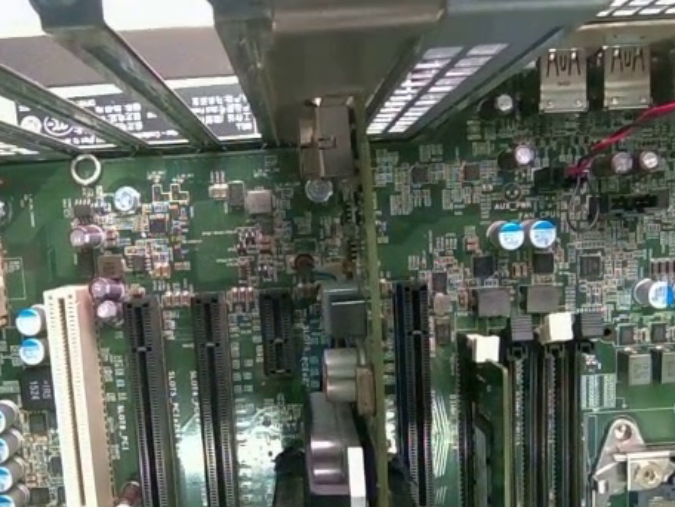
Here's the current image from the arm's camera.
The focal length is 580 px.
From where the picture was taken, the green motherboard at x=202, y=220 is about 176 mm away.
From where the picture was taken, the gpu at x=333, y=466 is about 113 mm away.
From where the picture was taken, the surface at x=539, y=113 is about 168 mm away.
